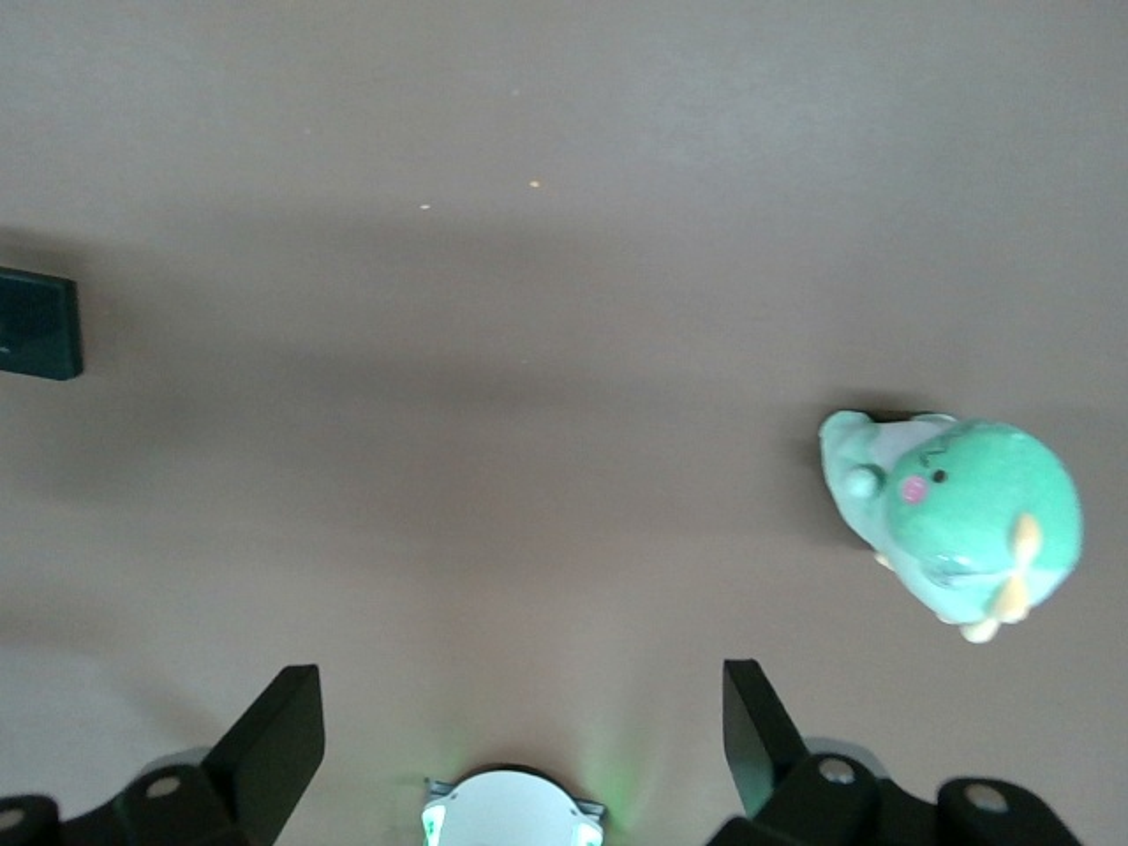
the green plush toy width: 149 millimeters
